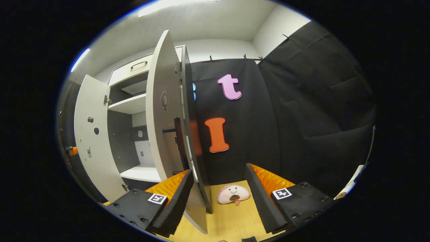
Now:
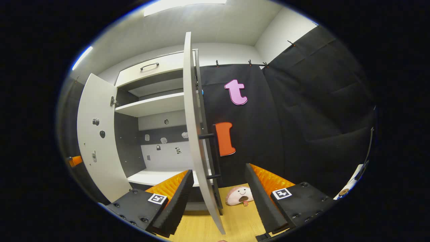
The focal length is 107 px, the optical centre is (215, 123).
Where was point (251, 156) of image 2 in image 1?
[246, 153]
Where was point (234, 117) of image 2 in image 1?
[227, 112]
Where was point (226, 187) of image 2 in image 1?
[218, 185]
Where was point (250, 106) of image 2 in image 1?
[244, 100]
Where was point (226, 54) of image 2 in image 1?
[223, 49]
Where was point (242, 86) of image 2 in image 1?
[236, 80]
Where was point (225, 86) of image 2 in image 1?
[218, 81]
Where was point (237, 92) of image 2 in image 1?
[230, 87]
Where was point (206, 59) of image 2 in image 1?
[201, 55]
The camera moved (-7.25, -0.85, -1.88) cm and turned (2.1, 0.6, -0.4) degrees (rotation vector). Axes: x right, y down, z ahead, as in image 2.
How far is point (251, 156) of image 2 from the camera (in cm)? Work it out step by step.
Match in image 1: (246, 153)
Lens distortion: too large to triangulate
Depth by eye: about 90.2 cm
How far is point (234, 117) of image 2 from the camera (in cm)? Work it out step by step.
Match in image 1: (227, 112)
Lens distortion: small
Corrected for the turn = (227, 112) rotated by (-2.1, -0.6, 0.4) degrees = (226, 116)
Parallax in x = 226 - 234 = -8 px, too small to triangulate
Depth by eye: about 94.4 cm
